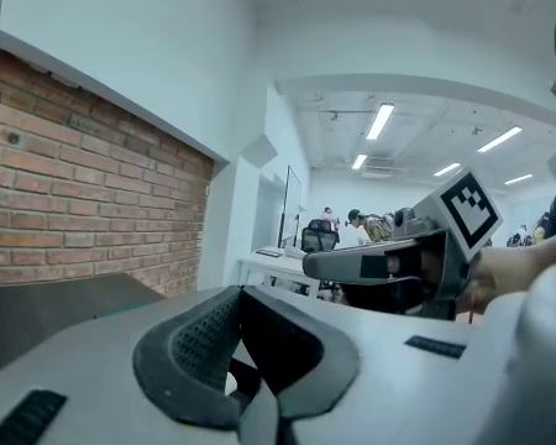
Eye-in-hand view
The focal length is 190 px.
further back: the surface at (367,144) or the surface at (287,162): the surface at (367,144)
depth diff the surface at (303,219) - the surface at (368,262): 5.57m
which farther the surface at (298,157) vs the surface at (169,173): the surface at (298,157)
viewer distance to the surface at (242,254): 1.42m
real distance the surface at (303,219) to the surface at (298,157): 2.38m
